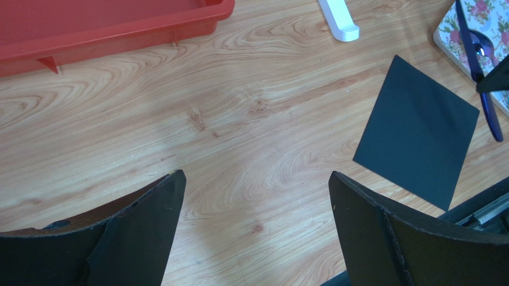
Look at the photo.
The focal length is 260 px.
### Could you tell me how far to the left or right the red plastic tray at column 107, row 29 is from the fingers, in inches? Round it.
6 inches left.

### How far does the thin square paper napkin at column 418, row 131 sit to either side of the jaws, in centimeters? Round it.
27 centimeters right.

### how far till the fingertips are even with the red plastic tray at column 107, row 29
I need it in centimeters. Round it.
18 centimeters.

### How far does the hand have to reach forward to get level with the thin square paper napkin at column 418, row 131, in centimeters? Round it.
22 centimeters.

